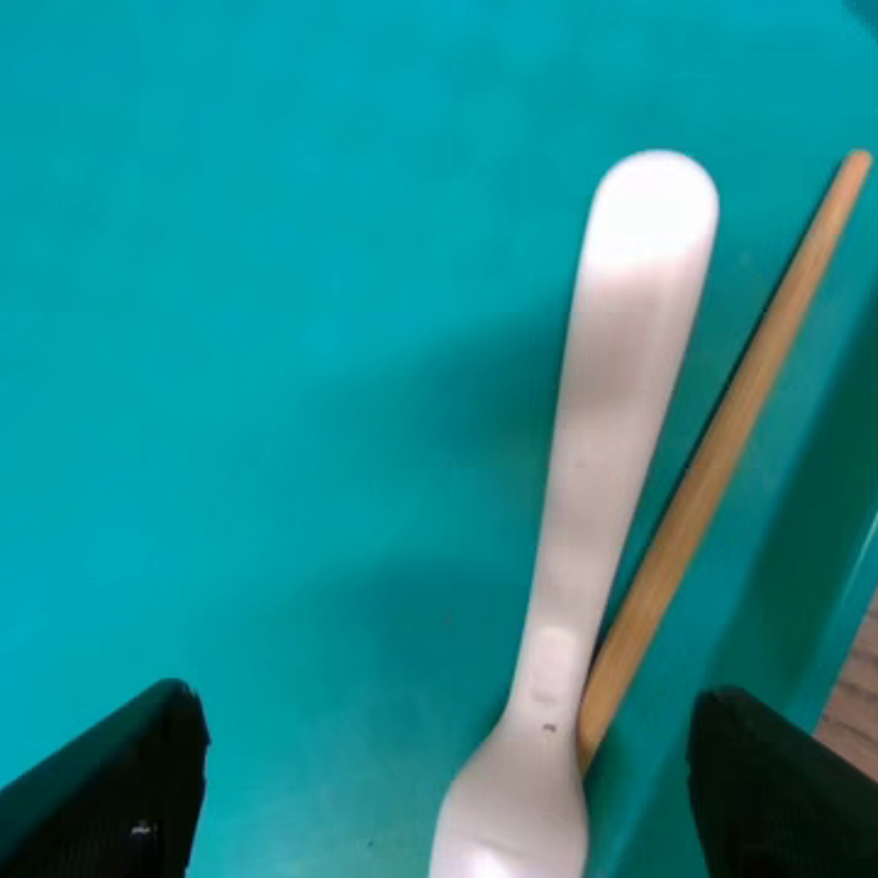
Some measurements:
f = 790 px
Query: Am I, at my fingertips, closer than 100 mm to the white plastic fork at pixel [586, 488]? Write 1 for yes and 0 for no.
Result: 1
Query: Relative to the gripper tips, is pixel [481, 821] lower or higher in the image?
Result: lower
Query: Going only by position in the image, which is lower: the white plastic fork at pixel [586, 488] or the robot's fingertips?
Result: the robot's fingertips
